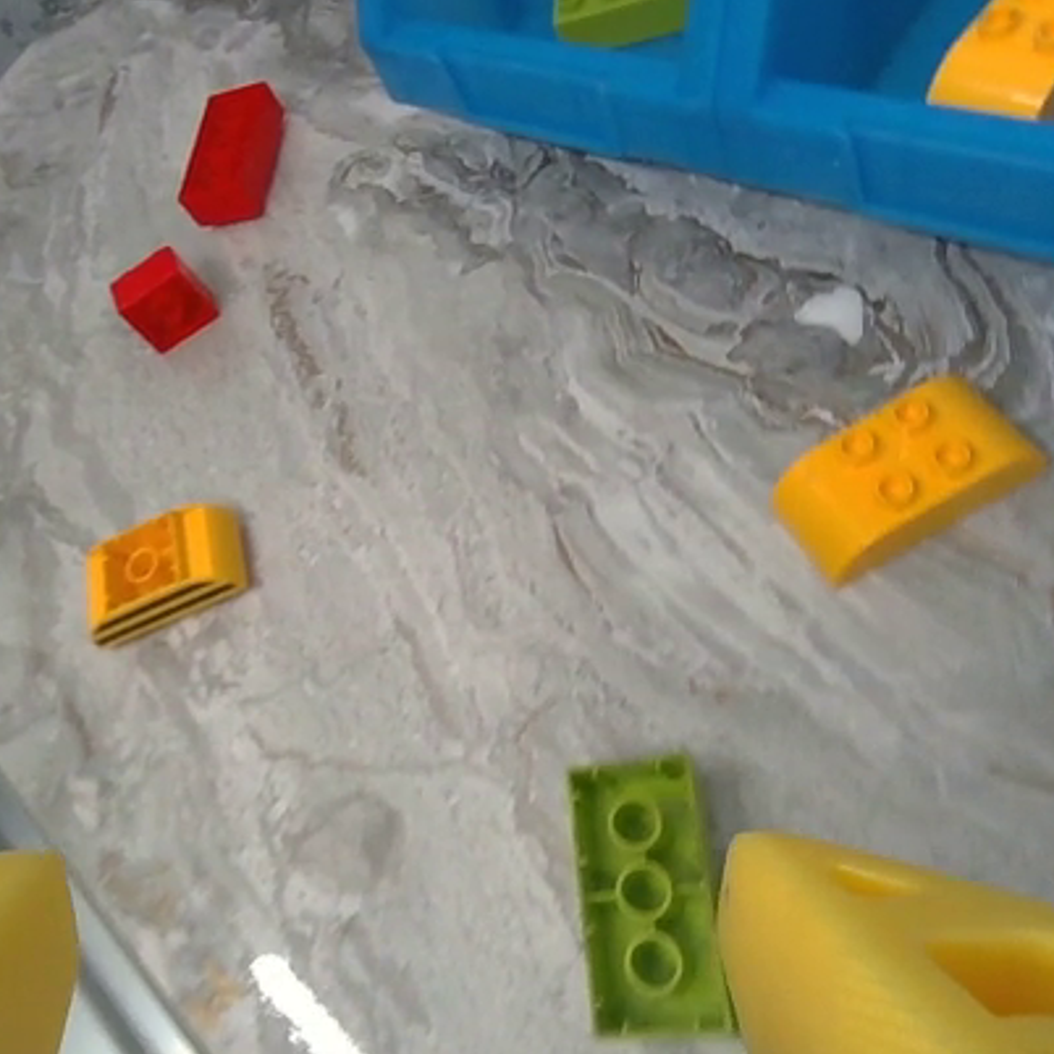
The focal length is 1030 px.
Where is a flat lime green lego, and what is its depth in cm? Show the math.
Pixel: (648, 892)
Edges: (631, 761), (665, 1037)
Apparent size = √((665 - 631)² + (1037 - 761)²) = 278 px
True size ≈ 6.3 cm
Distance from the camera = focal length · true size / apparent size = 1030 · 6.3 / 278 = 23.3 cm
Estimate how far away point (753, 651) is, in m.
0.281
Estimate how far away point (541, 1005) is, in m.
0.263
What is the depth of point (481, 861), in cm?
28.6
